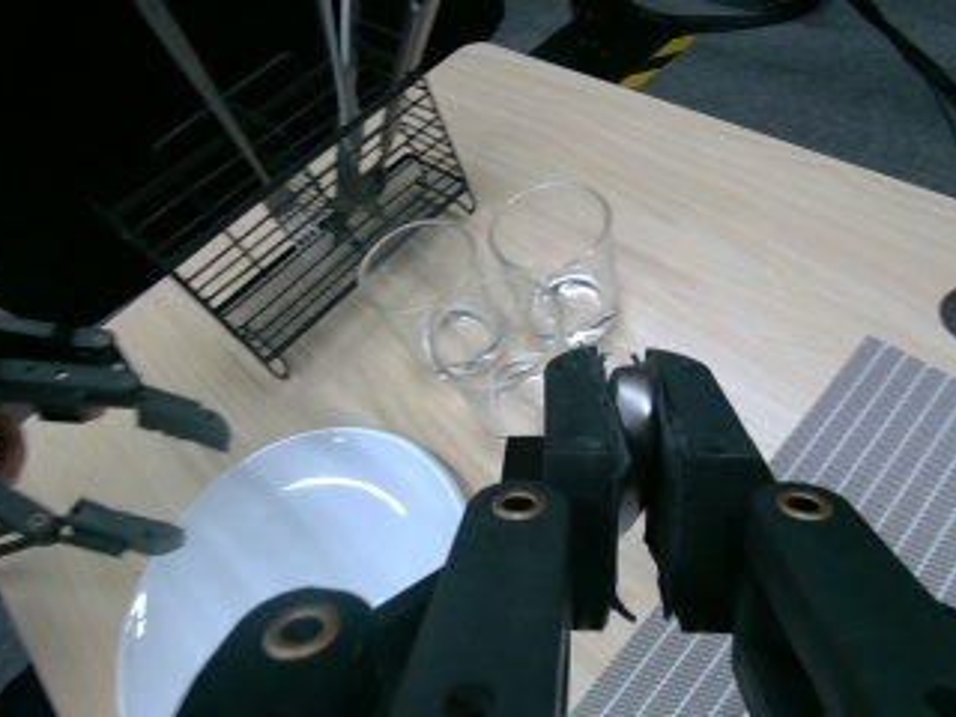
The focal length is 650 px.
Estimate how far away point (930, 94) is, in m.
1.415
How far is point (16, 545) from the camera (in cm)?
24.3
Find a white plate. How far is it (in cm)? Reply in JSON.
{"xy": [333, 512], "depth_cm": 39.4}
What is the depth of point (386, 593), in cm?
36.0
